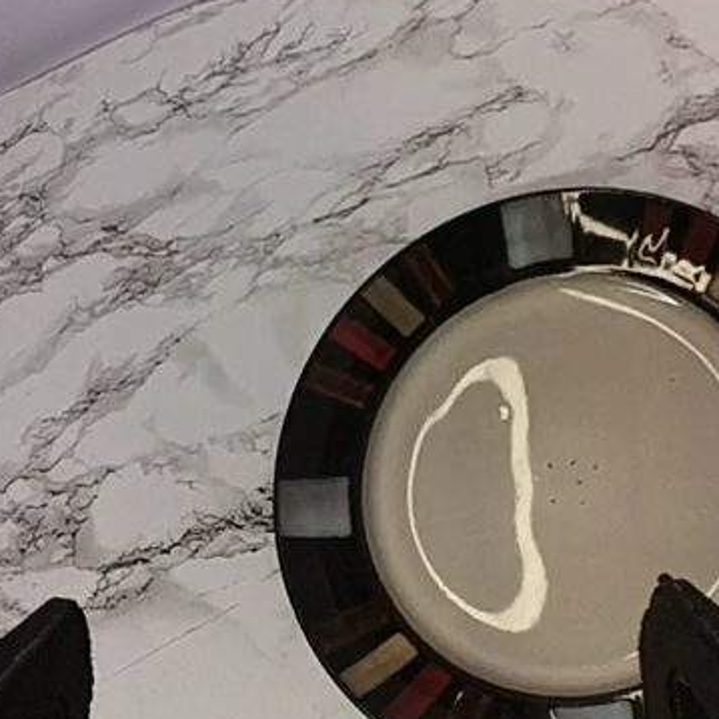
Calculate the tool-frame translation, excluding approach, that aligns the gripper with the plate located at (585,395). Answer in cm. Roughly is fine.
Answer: 9 centimetres right; 6 centimetres down
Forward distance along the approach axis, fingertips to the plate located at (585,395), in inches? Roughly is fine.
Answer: about 6 inches
